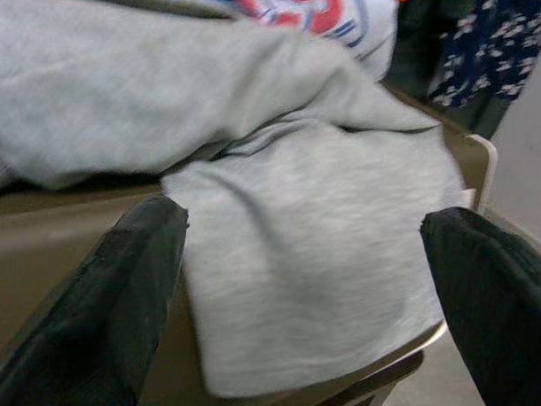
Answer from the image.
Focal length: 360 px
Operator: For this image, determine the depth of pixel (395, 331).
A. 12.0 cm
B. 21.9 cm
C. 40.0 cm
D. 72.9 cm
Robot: B. 21.9 cm
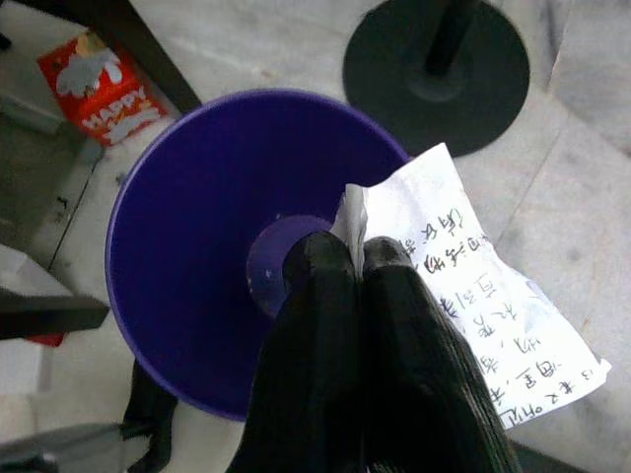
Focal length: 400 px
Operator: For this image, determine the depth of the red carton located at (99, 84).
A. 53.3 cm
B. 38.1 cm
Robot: A. 53.3 cm
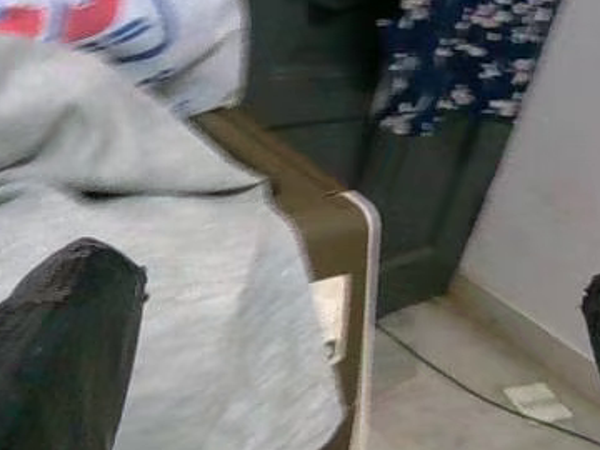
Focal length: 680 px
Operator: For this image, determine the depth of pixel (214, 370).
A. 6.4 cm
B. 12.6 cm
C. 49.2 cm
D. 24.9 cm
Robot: D. 24.9 cm
